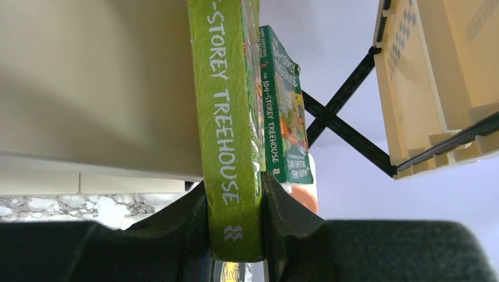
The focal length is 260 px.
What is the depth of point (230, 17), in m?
0.100
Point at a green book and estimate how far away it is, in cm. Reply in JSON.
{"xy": [286, 144], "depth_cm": 30.9}
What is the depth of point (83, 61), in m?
0.111
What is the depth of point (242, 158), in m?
0.101
